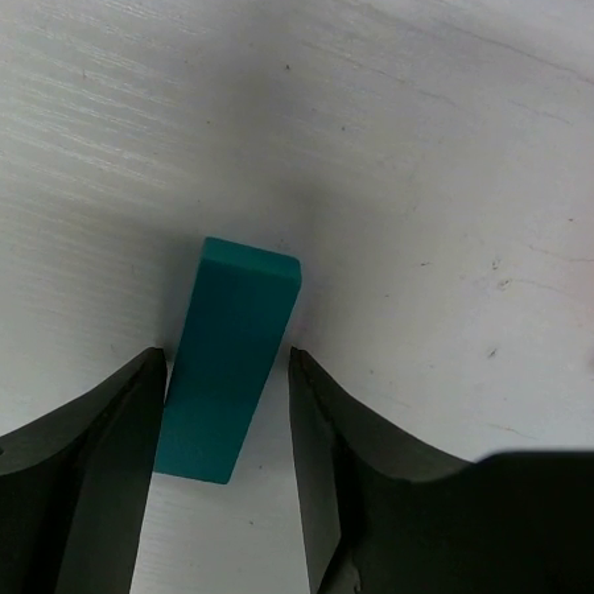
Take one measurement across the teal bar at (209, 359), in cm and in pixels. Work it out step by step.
Real size ≈ 2.5 cm
Edge pixels: (177, 352), (267, 374)
Size in the image = √((267 − 177)² + (374 − 352)²) = 93 px
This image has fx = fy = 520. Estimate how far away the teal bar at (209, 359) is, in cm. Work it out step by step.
Depth = focal length × real size ÷ size in the image = 520 × 2.5 ÷ 93 = 14.0 cm
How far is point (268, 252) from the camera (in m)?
0.13
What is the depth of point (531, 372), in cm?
15.3
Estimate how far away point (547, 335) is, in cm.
14.6
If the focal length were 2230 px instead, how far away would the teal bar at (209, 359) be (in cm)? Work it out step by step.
Depth = focal length × real size ÷ size in the image = 2230 × 2.5 ÷ 93 = 59.9 cm
